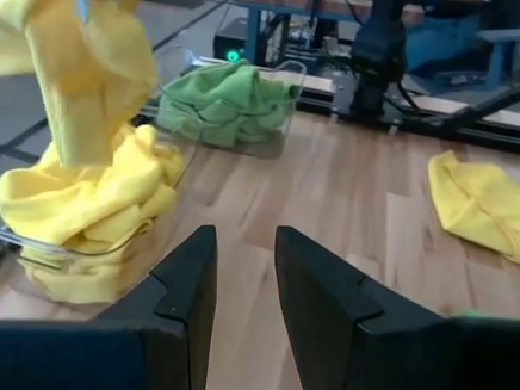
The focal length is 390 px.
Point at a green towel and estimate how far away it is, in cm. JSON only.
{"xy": [224, 105], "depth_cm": 59.6}
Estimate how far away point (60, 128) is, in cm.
29.8
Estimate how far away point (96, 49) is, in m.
0.280
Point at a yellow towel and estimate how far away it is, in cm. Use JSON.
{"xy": [494, 212], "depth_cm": 50.0}
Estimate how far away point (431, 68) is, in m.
2.047
